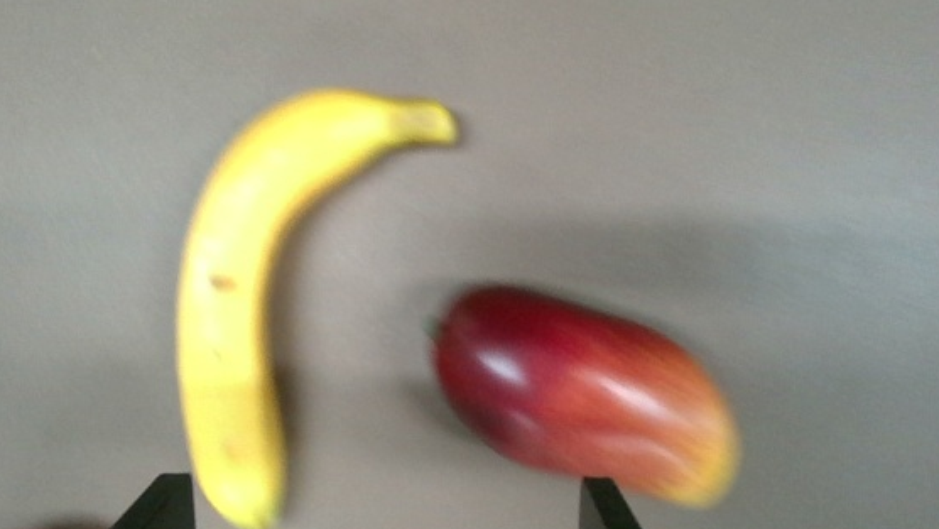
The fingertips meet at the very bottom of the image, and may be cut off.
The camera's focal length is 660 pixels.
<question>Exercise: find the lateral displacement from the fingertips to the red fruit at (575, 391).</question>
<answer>Right 2.4 in.</answer>
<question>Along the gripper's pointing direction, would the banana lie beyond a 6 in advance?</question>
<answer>Nope.</answer>
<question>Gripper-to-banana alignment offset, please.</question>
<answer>Left 1.3 in, up 4.0 in.</answer>
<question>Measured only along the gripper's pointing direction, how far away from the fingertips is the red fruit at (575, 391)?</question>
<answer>2.4 in.</answer>
